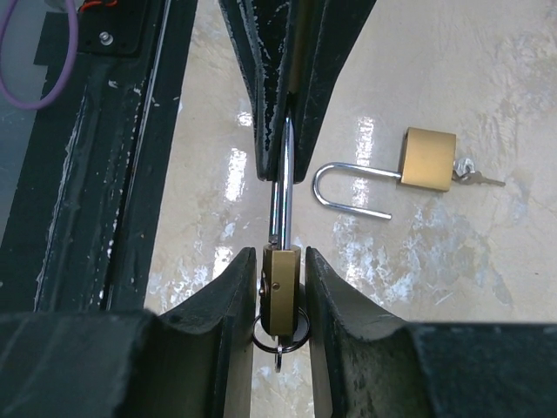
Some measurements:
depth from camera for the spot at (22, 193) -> 0.342 meters
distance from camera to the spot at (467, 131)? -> 0.335 meters
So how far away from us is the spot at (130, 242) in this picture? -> 0.337 meters
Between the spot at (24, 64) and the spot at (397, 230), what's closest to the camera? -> the spot at (397, 230)
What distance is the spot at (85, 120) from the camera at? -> 0.357 meters
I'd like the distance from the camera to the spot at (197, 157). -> 0.347 meters
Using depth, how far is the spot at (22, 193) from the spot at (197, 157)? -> 0.182 meters
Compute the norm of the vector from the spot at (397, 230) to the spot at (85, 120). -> 0.337 meters
